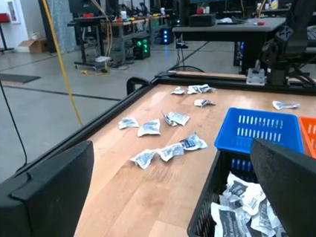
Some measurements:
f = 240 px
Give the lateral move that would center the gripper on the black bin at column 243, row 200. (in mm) 98 mm right.
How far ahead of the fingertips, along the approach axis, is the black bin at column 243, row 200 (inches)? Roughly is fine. ~5 in.
